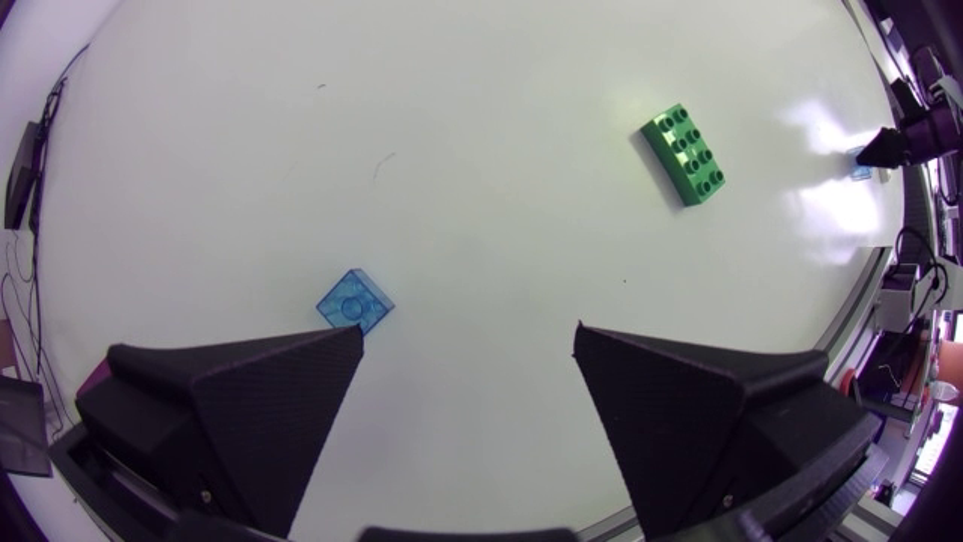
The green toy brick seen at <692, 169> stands 22 mm high.
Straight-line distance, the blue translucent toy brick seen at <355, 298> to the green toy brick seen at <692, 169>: 216 mm.
